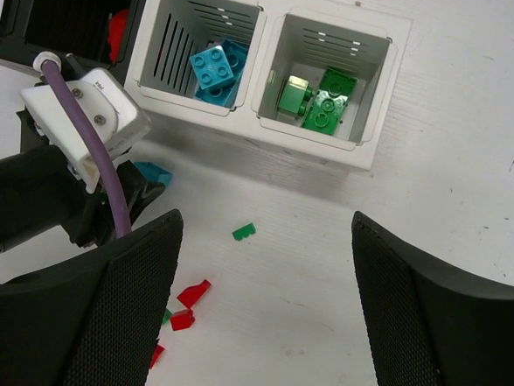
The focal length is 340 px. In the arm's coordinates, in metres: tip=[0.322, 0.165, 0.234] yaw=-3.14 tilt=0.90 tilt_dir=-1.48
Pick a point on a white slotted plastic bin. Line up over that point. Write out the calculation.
White slotted plastic bin: at (300, 35)
Spot straight below the gripper: (298, 198)
Error right in the image ≈ 0.007 m
Error up in the image ≈ 0.132 m
Image right, in the arm's axes = (cos(yaw), sin(yaw)) = (cos(-3.14), sin(-3.14)) = (-1.000, -0.002)
Image up, in the arm's axes = (-sin(yaw), cos(yaw)) = (0.002, -1.000)
Move = error right * image right + error up * image up = 0.007 * (-1.000, -0.002) + 0.132 * (0.002, -1.000) = (-0.007, -0.132) m
Goal = tip + move = (0.322, 0.165) + (-0.007, -0.132) = (0.315, 0.033) m
Distance to move = sqrt((-0.007)^2 + (-0.132)^2) = 0.132 m
Lined up before the move (within 0.02 m)? 0.132 >= 0.02, so no
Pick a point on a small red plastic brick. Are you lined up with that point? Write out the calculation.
Small red plastic brick: at (193, 293)
Spot straight below the gripper: (298, 198)
Error right in the image ≈ -0.112 m
Error up in the image ≈ -0.104 m
Image right, in the arm's axes = (cos(yaw), sin(yaw)) = (cos(-3.14), sin(-3.14)) = (-1.000, -0.002)
Image up, in the arm's axes = (-sin(yaw), cos(yaw)) = (0.002, -1.000)
Move = error right * image right + error up * image up = -0.112 * (-1.000, -0.002) + (-0.104) * (0.002, -1.000) = (0.112, 0.104) m
Goal = tip + move = (0.322, 0.165) + (0.112, 0.104) = (0.434, 0.269) m
Distance to move = sqrt(0.112^2 + 0.104^2) = 0.153 m
Lined up (within 0.02 m)? 0.153 >= 0.02, so no
